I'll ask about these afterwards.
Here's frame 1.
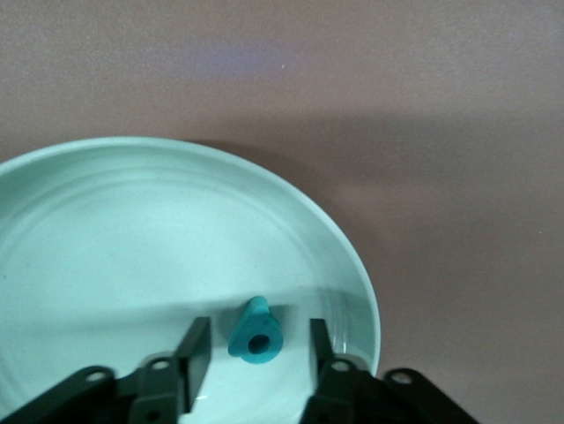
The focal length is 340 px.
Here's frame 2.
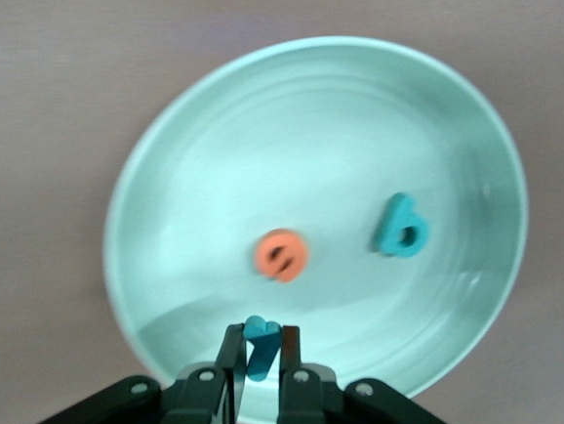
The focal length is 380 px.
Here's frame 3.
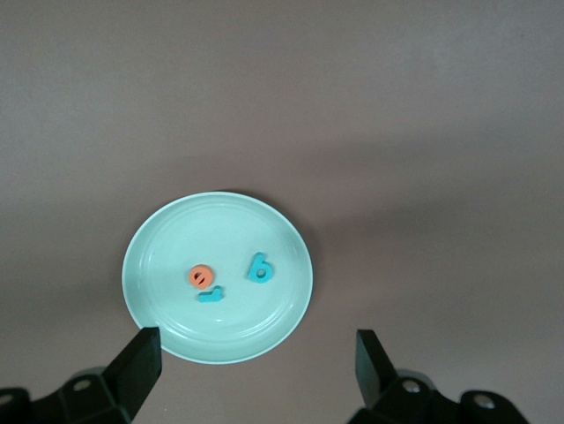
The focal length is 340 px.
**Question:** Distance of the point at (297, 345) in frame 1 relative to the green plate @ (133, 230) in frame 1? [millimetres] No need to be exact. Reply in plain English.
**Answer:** Between the green plate @ (133, 230) in frame 1 and the point at (297, 345) in frame 1, the distance is 99 mm.

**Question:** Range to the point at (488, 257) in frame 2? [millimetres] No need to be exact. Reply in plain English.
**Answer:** From where the picture was taken, the point at (488, 257) in frame 2 is about 200 mm away.

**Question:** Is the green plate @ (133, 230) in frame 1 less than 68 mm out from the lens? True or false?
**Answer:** False

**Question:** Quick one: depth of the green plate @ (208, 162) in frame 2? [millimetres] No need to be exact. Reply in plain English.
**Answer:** Along the camera's viewing axis, the green plate @ (208, 162) in frame 2 is 175 mm out.

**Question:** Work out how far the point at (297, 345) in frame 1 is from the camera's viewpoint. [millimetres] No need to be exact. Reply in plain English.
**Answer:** The camera sees the point at (297, 345) in frame 1 at a depth of 176 mm.

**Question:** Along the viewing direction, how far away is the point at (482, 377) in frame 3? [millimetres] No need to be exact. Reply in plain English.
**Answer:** Measured from the camera, the point at (482, 377) in frame 3 is 458 mm away.

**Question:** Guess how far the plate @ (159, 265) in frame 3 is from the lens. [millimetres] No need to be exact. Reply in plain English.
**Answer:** The plate @ (159, 265) in frame 3 sits 369 mm from the camera.

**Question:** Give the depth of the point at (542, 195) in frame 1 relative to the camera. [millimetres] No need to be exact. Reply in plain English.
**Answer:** The point at (542, 195) in frame 1 sits 170 mm from the camera.

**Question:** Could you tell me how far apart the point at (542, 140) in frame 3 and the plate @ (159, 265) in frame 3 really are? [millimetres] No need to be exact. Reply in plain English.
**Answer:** The distance of the point at (542, 140) in frame 3 from the plate @ (159, 265) in frame 3 is about 448 mm.

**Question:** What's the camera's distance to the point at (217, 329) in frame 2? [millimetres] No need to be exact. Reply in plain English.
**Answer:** The estimated depth of the point at (217, 329) in frame 2 from the camera is 204 mm.

